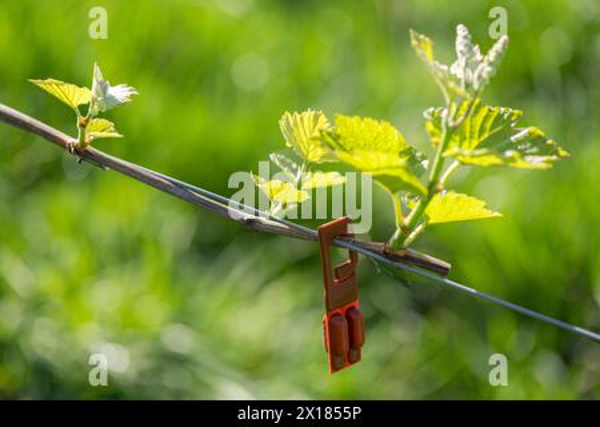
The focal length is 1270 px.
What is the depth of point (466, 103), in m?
0.59
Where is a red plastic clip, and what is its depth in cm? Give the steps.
Pixel: (340, 302)
Opposite edges: (335, 220), (344, 367)
Size in the image = √((344 - 335)² + (367 - 220)²) = 147 px
True size ≈ 8.2 cm
Depth = focal length · true size / size in the image = 1270 · 8.2 / 147 = 70.8 cm
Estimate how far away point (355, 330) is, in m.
0.70
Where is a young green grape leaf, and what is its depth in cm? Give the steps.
Pixel: (495, 139)
Opposite edges: (427, 123), (568, 155)
Size in the image = √((568 - 427)² + (155 - 123)²) = 145 px
True size ≈ 6.9 cm
Depth = focal length · true size / size in the image = 1270 · 6.9 / 145 = 60.4 cm
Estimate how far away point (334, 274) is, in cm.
70.1
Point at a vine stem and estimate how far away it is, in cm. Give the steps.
Pixel: (430, 194)
Opposite edges: (396, 250), (448, 108)
Size in the image = √((448 - 396)² + (250 - 108)²) = 151 px
True size ≈ 7.6 cm
Depth = focal length · true size / size in the image = 1270 · 7.6 / 151 = 63.9 cm
